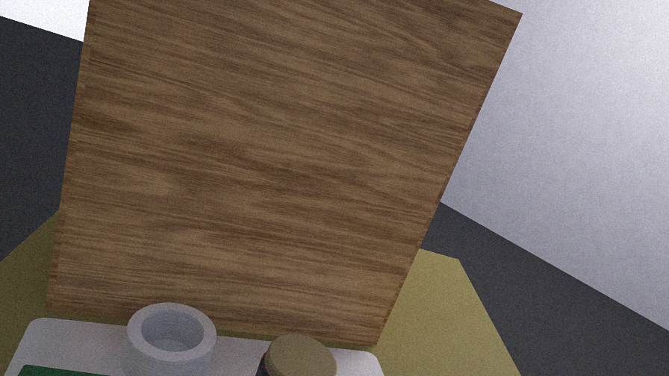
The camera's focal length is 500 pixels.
**depth from camera for the point at (252, 70)
[A] 576 mm
[B] 898 mm**
[A] 576 mm

**Please give distance of the point at (252, 70) from the point at (403, 4).
[A] 59 mm
[B] 344 mm
[C] 106 mm
[D] 191 mm**
[D] 191 mm

**Compute the depth of the point at (123, 291) in camera coordinates.
[A] 1410 mm
[B] 661 mm
[C] 965 mm
[D] 452 mm**
[B] 661 mm

**From this vantage point, how far off is the point at (74, 274)?
[A] 300 mm
[B] 206 mm
[C] 436 mm
[D] 636 mm**
[D] 636 mm

**Which is farther out, the point at (427, 258) or the point at (403, 4)?
[A] the point at (403, 4)
[B] the point at (427, 258)**
[B] the point at (427, 258)

**How far does the camera sit from the point at (271, 188)?
[A] 962 mm
[B] 644 mm
[C] 1436 mm**
[B] 644 mm

**How far into the scene is the point at (434, 203), counting from the camera?
[A] 708 mm
[B] 431 mm**
[A] 708 mm

